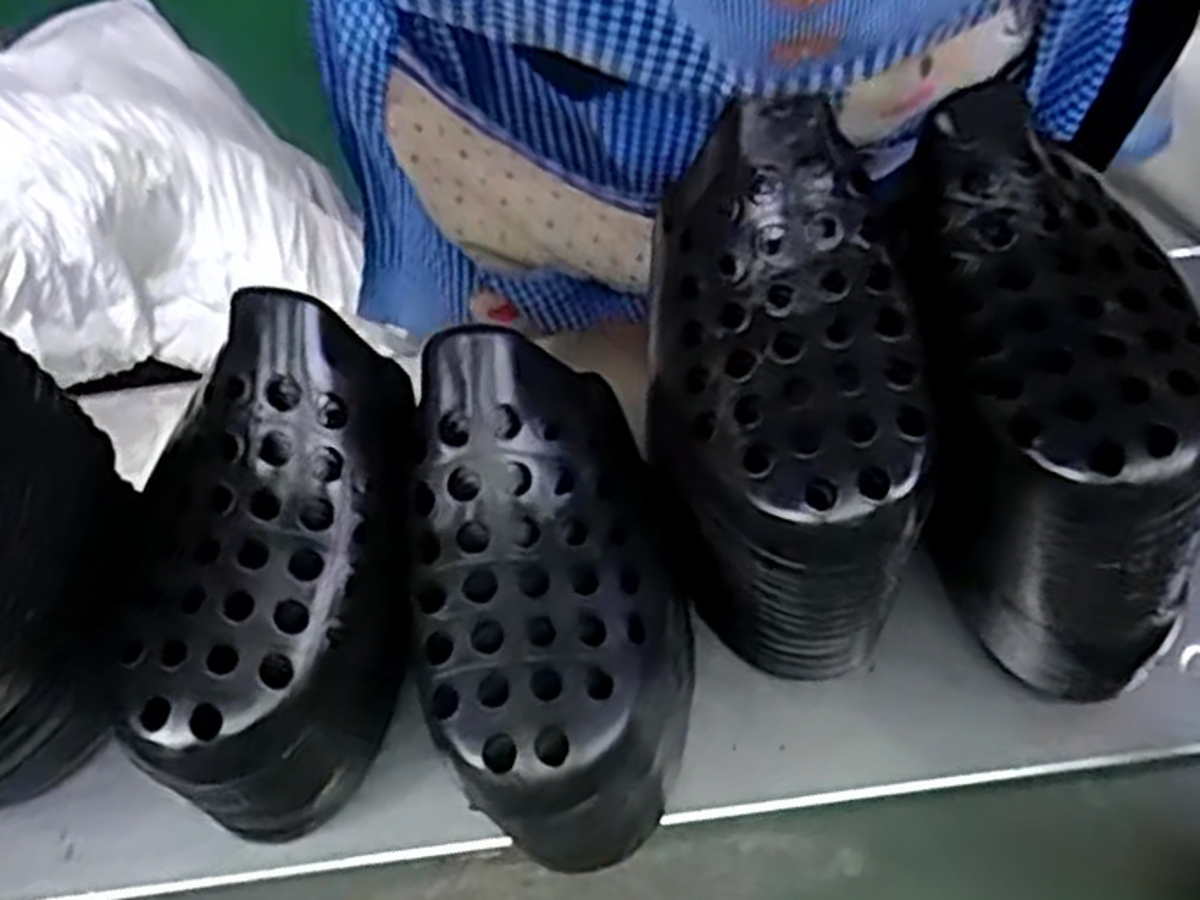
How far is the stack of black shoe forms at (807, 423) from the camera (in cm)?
38.2
